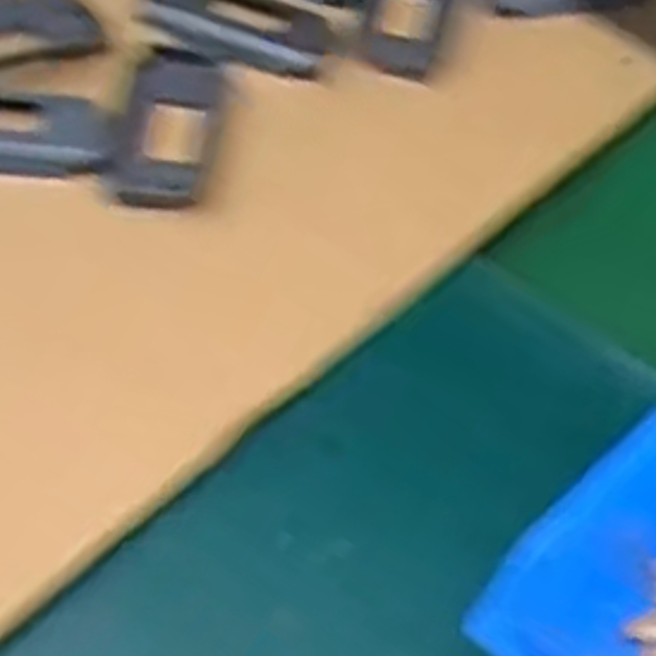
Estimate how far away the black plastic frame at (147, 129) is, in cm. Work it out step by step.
Endpoints: (191, 52), (146, 209)
True size ≈ 5.8 cm
Apparent size = sqrt((191 - 146)^2 + (209 - 52)^2) = 163 px
Focal length ≈ 1490 px
Depth = focal length * true size / apparent size = 1490 * 5.8 / 163 = 53.0 cm
